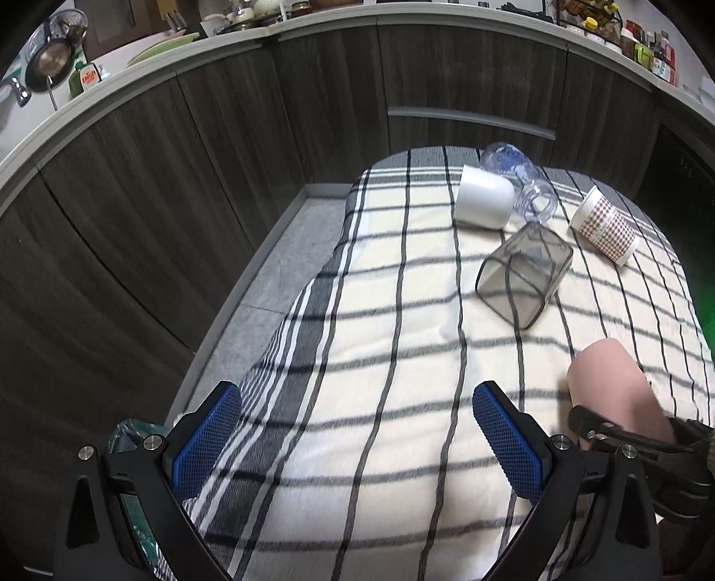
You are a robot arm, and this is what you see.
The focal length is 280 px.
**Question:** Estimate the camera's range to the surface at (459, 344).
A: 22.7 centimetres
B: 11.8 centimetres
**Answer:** A

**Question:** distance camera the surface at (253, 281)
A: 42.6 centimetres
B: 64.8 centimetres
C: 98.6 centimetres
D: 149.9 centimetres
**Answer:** C

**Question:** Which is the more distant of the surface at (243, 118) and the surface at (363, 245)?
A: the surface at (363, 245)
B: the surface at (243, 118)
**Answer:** B

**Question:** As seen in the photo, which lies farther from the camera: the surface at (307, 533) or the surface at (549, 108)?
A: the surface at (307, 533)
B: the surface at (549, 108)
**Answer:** B

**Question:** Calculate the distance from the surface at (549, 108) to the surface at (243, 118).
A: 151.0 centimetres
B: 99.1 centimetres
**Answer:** B

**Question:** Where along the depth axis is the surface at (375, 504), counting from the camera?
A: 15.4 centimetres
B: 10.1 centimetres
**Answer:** A

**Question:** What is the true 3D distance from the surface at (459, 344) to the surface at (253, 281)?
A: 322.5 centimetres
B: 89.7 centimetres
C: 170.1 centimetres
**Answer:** B

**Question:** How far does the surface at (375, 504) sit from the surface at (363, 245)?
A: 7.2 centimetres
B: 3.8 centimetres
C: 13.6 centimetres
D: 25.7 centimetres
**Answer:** D

